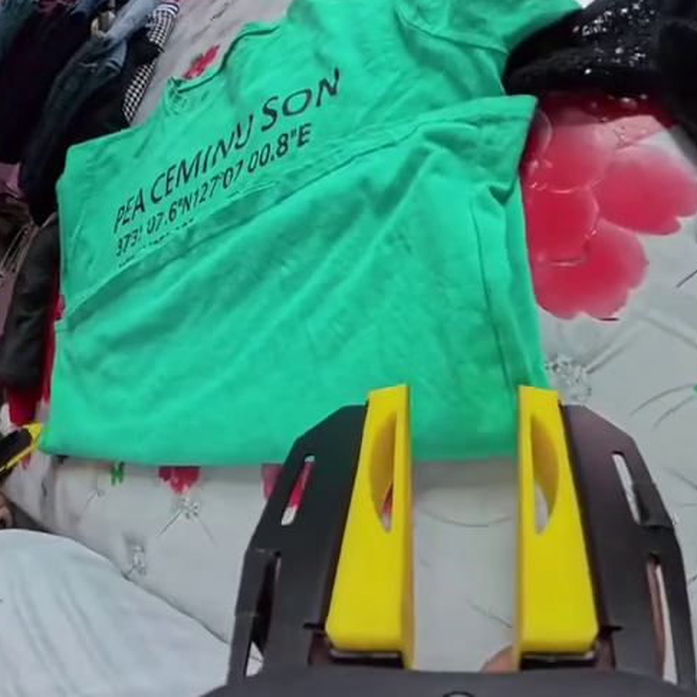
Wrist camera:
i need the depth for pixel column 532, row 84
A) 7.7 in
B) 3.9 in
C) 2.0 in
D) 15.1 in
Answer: A)
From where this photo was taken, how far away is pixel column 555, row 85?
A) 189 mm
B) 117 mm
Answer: A)
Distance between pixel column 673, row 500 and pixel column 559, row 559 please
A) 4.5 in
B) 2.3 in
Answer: A)
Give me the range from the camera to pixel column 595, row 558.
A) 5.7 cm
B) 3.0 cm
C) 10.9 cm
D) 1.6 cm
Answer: A)
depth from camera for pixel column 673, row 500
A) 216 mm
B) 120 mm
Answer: B)
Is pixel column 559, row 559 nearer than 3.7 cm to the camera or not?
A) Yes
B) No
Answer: B)
